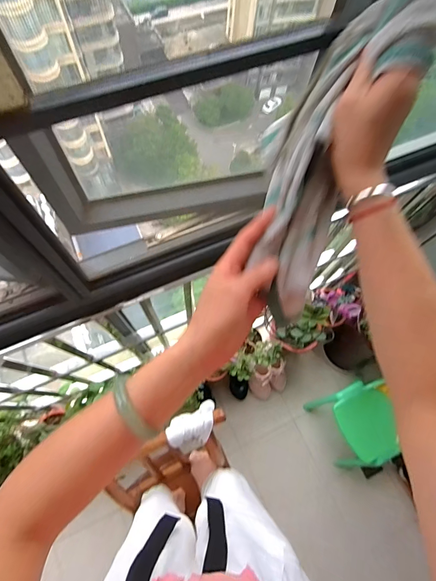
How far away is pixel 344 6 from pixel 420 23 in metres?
0.15

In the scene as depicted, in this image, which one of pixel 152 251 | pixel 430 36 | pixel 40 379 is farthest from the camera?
pixel 40 379

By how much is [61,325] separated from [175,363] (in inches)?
16.26

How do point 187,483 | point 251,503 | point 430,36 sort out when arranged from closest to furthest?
1. point 430,36
2. point 251,503
3. point 187,483

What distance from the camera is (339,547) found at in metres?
1.36

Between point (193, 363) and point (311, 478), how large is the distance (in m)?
1.54

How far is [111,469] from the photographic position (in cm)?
30.5

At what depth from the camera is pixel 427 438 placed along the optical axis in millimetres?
274

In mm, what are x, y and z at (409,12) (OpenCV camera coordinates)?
(153, -223, 253)

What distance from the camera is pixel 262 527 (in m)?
0.59

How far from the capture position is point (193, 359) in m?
0.29

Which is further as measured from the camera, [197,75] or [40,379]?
[40,379]

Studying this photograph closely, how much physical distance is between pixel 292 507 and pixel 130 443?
1.54 meters

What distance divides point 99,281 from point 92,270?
0.082ft

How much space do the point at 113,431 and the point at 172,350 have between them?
87 mm

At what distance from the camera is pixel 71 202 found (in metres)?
0.53

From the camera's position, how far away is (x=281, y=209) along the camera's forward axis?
1.048 ft

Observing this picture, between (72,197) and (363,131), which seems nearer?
(363,131)

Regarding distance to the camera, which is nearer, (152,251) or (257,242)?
(257,242)

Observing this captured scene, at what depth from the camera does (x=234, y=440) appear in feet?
5.26

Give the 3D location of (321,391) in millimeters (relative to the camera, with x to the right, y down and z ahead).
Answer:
(532, 519, 1705)

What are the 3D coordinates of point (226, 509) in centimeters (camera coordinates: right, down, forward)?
(1.6, 41.0, 62.2)

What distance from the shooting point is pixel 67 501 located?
0.28 m
